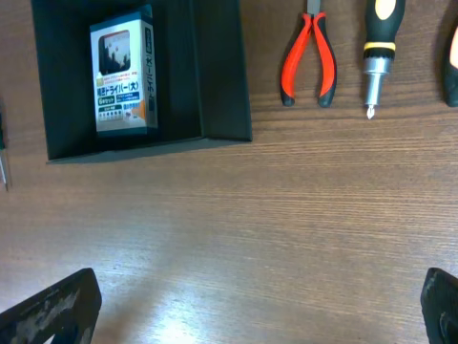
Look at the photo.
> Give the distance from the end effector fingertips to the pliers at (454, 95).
Approx. 8.8 in
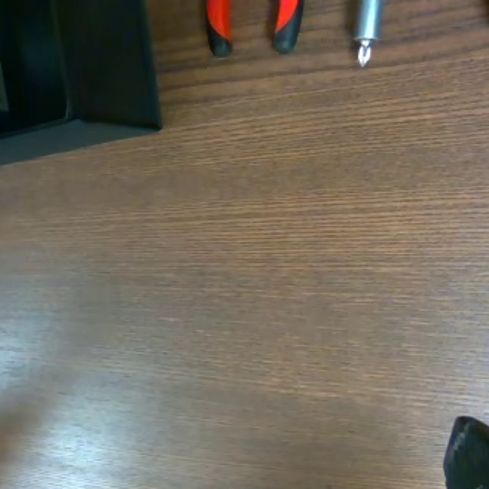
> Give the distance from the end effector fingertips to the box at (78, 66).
Approx. 7.4 in
